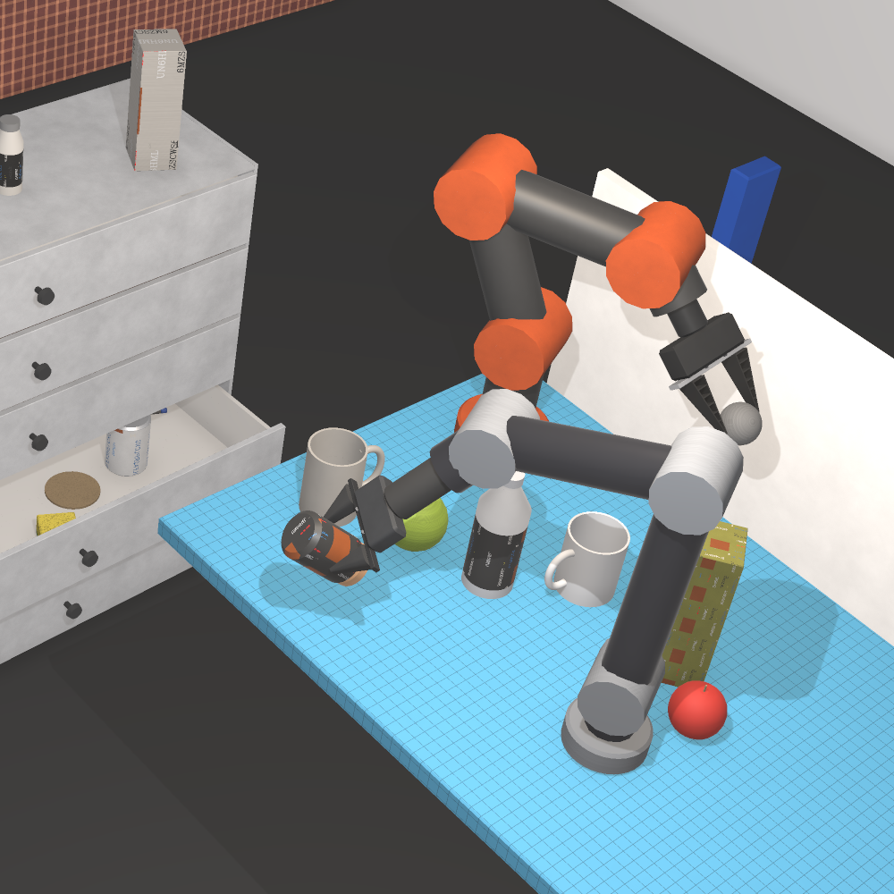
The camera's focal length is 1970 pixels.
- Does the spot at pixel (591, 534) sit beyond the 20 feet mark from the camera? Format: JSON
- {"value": false}
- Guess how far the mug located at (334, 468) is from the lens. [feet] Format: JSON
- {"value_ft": 8.1}
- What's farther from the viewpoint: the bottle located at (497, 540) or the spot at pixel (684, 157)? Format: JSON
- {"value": "spot at pixel (684, 157)"}
